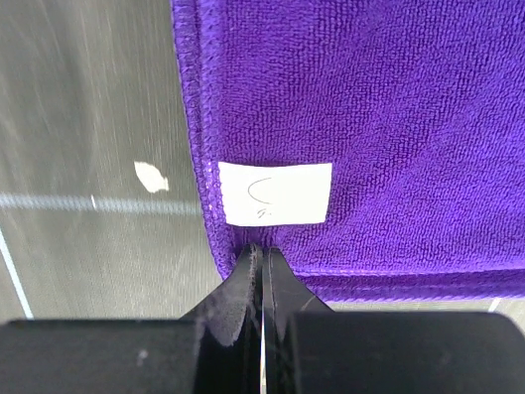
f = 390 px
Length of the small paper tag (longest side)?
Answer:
Approx. 3.6 cm
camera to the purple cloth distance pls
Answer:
Approx. 11.5 cm
